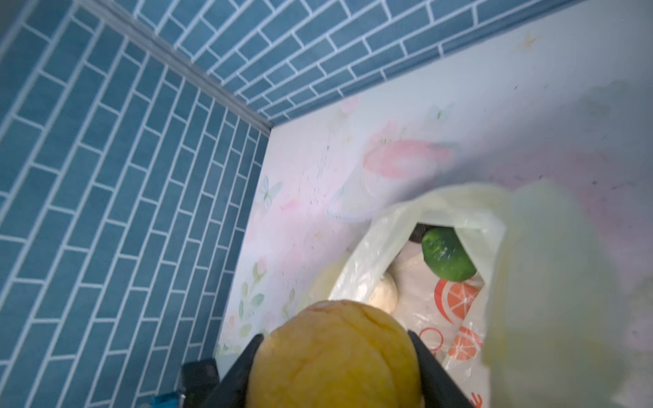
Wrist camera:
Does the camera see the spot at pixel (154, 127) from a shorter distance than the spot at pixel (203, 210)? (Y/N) Y
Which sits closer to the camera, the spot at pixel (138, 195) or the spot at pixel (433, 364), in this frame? The spot at pixel (433, 364)
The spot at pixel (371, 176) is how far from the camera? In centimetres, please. 46.4 centimetres
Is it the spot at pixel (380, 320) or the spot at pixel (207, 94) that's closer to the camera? The spot at pixel (380, 320)
